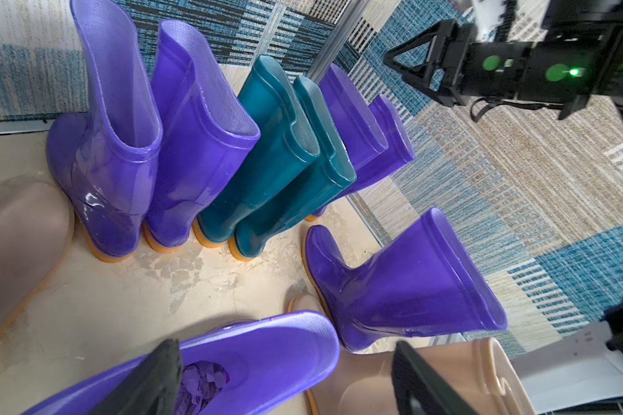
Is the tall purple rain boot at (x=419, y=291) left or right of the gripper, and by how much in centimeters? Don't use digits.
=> Eighteen centimetres to the right.
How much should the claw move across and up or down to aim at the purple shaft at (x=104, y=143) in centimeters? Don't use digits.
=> Thirteen centimetres to the left, four centimetres up.
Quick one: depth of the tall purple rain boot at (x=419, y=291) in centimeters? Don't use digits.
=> Thirty-six centimetres.
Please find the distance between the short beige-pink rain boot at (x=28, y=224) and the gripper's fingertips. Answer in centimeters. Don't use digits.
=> Thirty-seven centimetres.
